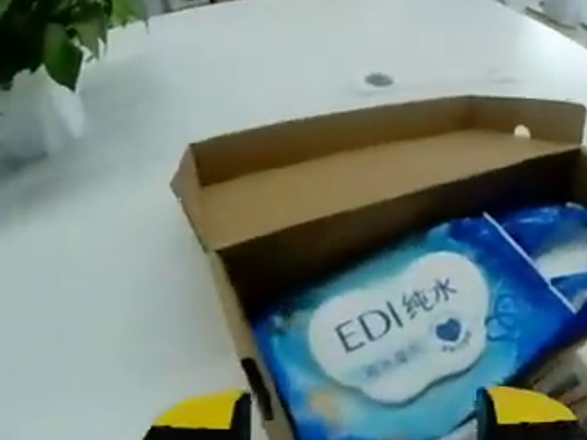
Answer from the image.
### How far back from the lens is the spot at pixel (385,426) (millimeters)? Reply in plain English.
The estimated depth of the spot at pixel (385,426) from the camera is 173 millimeters.

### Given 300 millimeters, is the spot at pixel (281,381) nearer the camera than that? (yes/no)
Yes

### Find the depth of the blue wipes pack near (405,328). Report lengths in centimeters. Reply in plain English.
The estimated depth of the blue wipes pack near (405,328) from the camera is 19.8 centimeters.

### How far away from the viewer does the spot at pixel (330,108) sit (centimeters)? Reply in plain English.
The estimated depth of the spot at pixel (330,108) from the camera is 44.7 centimeters.

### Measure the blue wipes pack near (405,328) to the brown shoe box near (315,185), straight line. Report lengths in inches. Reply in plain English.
The straight-line distance between the blue wipes pack near (405,328) and the brown shoe box near (315,185) is 4.6 inches.

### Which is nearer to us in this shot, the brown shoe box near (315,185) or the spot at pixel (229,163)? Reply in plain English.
Comparing the brown shoe box near (315,185) with the spot at pixel (229,163), the nearer to the camera is the brown shoe box near (315,185).

